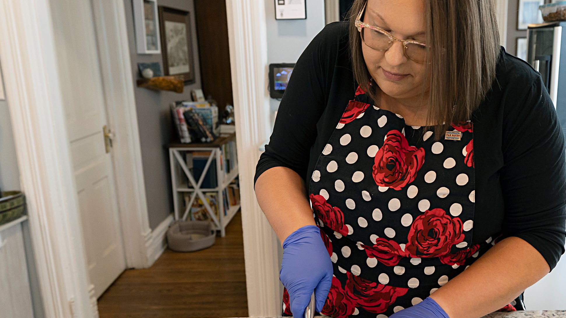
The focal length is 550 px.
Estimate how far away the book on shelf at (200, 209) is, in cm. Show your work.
Endpoints: (185, 197), (214, 197)
Physical span ≈ 23.6 cm
Apparent span = 214 - 185 = 29 px
Depth = focal length * physical span / apparent span = 550 * 23.6 / 29 = 447.6 cm
